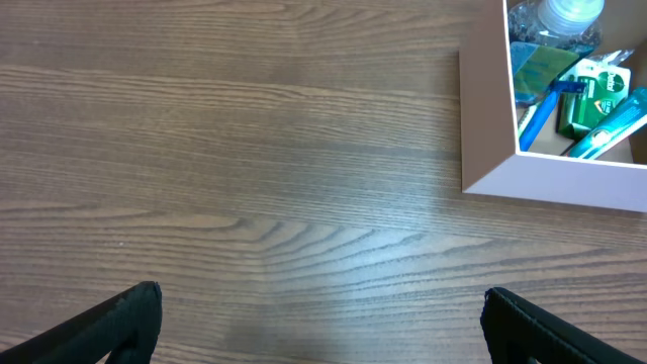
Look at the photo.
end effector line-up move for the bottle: 18.5 cm right / 7.1 cm up.
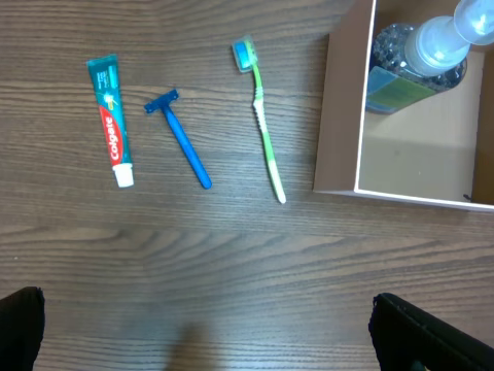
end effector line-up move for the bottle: 16.6 cm right / 4.2 cm up.
